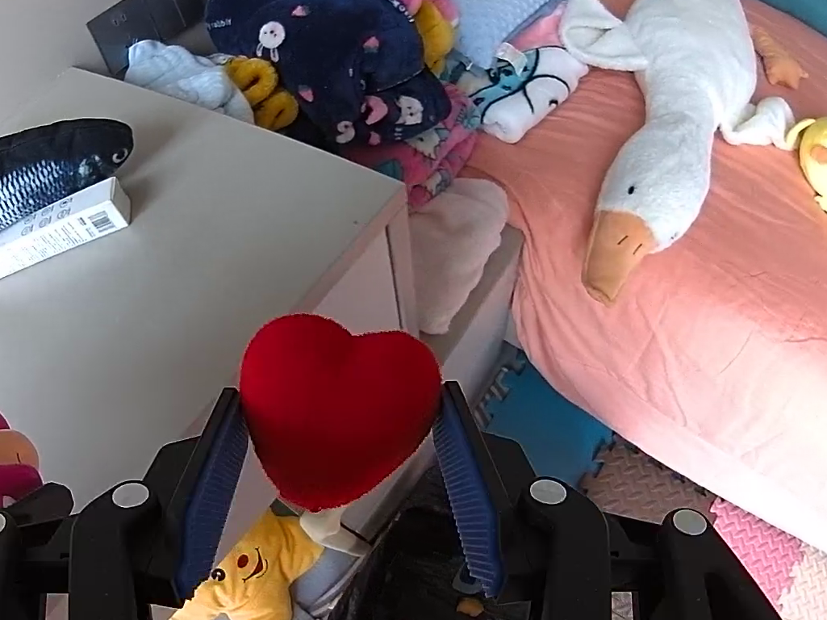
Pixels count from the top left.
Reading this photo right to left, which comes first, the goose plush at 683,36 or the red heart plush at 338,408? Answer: The goose plush.
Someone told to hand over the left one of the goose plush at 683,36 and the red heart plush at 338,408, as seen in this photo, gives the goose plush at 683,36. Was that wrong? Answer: Yes.
